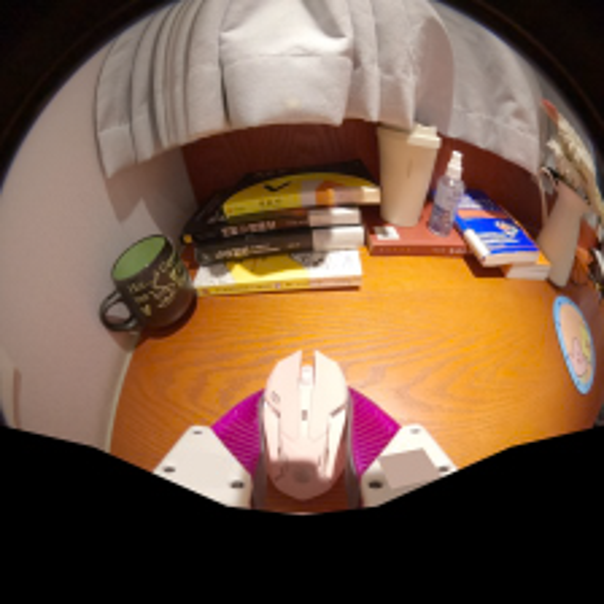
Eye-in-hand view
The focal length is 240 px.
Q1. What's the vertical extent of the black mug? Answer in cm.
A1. 9.7

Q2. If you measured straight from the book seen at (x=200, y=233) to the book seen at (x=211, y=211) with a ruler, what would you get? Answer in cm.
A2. 5.0

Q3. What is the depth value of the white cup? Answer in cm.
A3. 23.6

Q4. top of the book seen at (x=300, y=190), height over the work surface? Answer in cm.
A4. 9.5

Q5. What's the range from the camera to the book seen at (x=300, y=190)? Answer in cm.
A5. 27.7

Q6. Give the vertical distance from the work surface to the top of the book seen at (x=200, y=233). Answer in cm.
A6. 7.4

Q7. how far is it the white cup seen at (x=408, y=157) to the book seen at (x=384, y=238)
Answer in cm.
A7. 12.1

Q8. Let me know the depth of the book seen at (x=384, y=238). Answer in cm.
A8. 30.7

